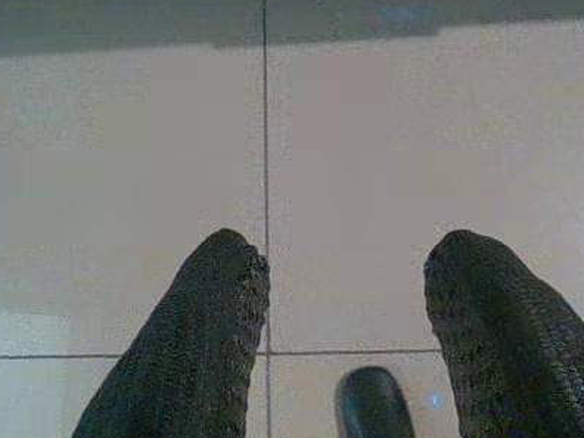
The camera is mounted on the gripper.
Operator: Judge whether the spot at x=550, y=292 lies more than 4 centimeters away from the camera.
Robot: Yes
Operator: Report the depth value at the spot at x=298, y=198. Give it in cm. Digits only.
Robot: 70.4
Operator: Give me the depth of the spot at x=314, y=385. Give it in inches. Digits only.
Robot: 25.9
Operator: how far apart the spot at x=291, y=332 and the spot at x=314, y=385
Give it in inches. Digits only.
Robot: 2.5
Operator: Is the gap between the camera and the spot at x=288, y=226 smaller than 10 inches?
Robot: No
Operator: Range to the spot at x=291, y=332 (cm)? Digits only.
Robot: 67.2
